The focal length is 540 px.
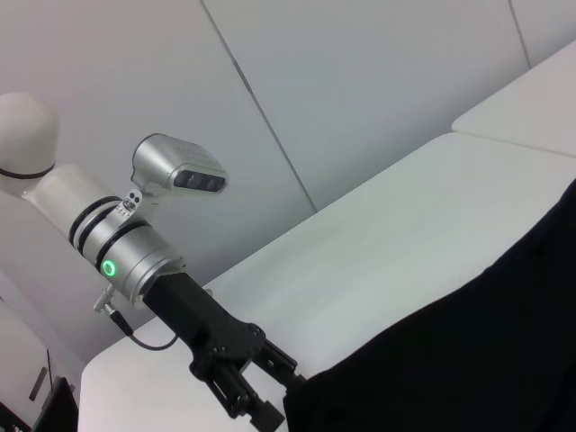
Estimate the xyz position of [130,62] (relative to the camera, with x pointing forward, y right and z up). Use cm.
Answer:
(68.3, -20.3, 19.3)

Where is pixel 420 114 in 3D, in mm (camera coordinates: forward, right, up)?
(810, 188, 152)

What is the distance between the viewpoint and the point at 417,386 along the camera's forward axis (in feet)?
1.318

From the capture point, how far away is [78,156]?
70.8 centimetres

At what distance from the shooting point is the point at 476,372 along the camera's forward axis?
38.6cm

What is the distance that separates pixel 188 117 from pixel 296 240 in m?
0.218

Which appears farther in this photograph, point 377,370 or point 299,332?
point 299,332

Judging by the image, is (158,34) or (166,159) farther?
(158,34)

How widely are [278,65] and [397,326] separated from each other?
1.354 ft

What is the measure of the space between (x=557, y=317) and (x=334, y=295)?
22.4cm

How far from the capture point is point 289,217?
2.676ft

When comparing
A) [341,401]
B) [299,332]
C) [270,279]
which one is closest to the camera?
[341,401]

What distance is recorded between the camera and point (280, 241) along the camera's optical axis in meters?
0.733

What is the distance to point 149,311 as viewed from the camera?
30.94 inches

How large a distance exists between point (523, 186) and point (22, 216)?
0.596m

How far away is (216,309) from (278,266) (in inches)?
9.52

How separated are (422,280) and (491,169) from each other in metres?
0.186

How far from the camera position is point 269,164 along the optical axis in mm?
779

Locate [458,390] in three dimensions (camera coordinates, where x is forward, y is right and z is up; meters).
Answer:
(0.382, 0.115, -0.120)

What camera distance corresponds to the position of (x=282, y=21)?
0.712 m

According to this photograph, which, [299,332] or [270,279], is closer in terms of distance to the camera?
[299,332]

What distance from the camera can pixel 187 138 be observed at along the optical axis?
73.6 cm

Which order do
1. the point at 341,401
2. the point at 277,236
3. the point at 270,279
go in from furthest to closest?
the point at 277,236 → the point at 270,279 → the point at 341,401
